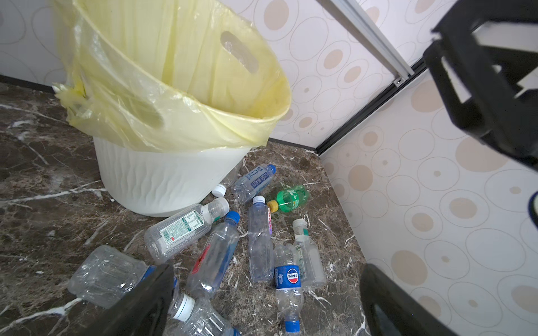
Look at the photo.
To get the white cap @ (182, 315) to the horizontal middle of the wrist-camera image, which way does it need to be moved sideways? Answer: right
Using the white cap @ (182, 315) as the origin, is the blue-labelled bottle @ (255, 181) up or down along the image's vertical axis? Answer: up
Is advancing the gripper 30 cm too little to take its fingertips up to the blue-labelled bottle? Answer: yes
